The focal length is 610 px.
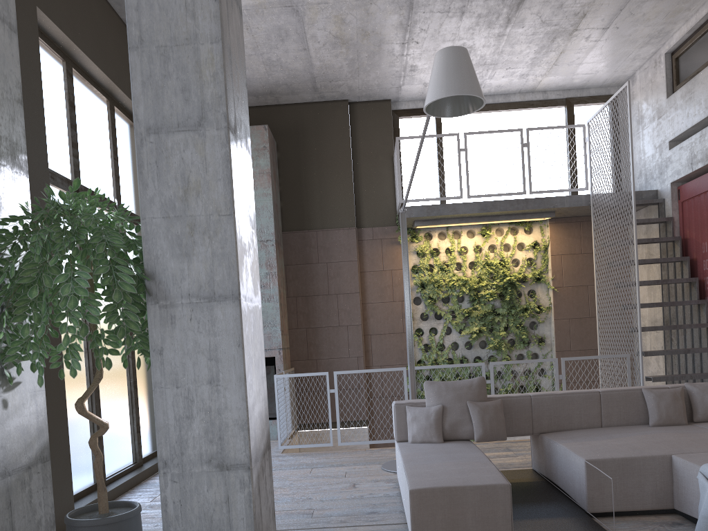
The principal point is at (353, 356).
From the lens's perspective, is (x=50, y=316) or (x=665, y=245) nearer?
(x=50, y=316)

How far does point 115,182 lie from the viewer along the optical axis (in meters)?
6.74

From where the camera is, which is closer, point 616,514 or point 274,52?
point 616,514

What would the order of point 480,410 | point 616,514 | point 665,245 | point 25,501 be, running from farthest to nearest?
point 665,245, point 480,410, point 616,514, point 25,501

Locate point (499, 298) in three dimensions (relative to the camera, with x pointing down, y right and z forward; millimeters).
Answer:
(-936, 2329, 9703)

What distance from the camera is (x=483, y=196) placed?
8.68 m

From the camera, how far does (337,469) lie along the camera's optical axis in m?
6.56

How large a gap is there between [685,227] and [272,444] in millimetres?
6345

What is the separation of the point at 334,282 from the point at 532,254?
3189 millimetres

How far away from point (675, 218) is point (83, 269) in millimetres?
8122

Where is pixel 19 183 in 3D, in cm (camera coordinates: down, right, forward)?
(-86, -166, 300)

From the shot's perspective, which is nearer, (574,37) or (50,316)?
(50,316)

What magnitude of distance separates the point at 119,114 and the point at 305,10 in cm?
245

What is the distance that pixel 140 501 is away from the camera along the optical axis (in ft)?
18.7

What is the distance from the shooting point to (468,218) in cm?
897

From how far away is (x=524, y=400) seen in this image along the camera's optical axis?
5477mm

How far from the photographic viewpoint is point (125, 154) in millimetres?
7166

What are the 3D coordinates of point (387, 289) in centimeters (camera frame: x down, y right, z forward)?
(-107, 53, 961)

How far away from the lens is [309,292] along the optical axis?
952 centimetres

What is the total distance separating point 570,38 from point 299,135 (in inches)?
160

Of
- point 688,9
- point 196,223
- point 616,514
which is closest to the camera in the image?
point 196,223

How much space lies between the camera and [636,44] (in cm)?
818

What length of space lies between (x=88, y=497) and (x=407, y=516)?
309 cm
